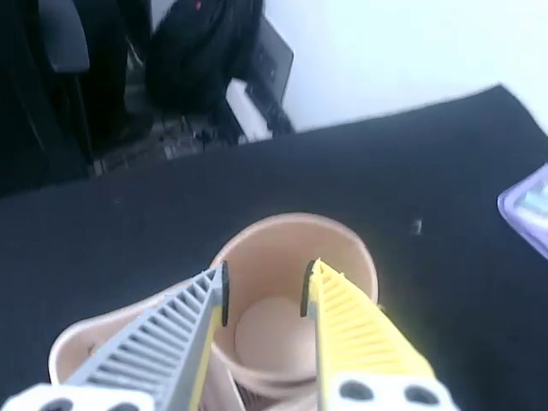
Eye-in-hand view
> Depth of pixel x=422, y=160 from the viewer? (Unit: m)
0.497
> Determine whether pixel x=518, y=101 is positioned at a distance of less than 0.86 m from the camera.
Yes.
